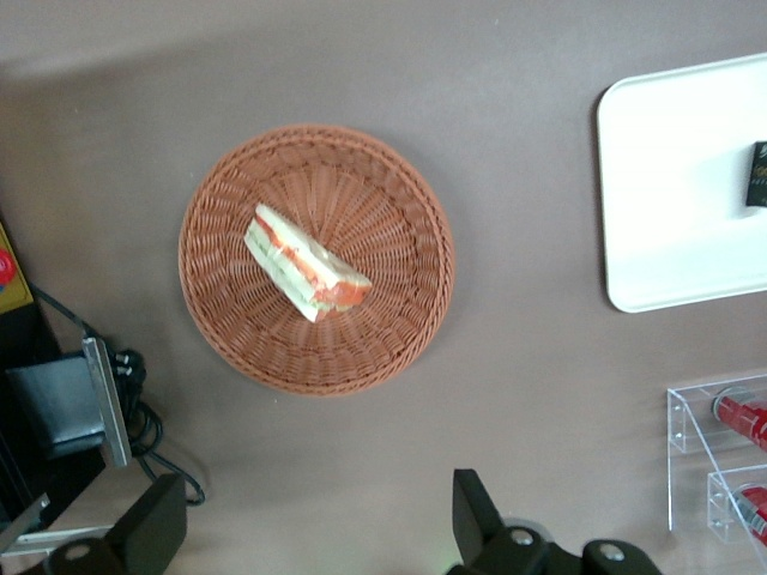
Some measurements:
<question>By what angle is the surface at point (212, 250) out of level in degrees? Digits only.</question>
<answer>60</answer>
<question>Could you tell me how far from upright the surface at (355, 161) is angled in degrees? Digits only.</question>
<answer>29</answer>
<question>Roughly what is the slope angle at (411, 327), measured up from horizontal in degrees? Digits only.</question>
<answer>55</answer>
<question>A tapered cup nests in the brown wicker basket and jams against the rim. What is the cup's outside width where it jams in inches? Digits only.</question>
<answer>11</answer>
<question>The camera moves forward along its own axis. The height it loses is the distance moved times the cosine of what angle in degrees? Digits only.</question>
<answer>13</answer>
